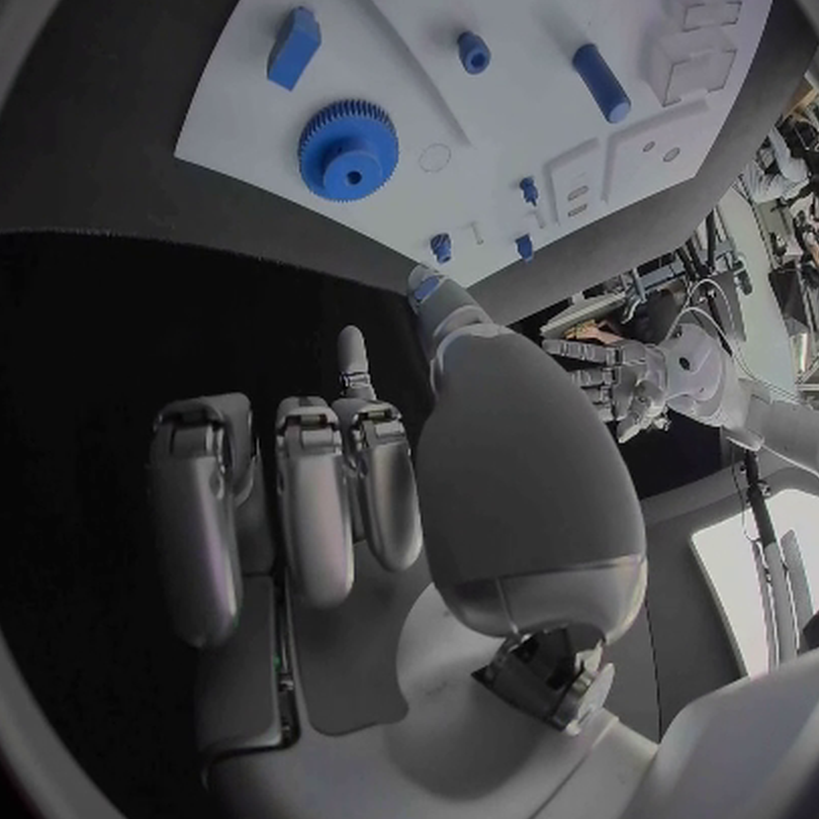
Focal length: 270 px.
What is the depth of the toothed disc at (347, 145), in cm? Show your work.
Actual size ~ 4.8 cm
Edges: (347, 102), (347, 201)
Apparent size = 201 - 102 = 99 px
Depth = focal length * actual size / apparent size = 270 * 4.8 / 99 = 13.1 cm
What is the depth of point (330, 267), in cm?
26.2
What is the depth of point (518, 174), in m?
0.203
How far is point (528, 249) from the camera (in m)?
0.306
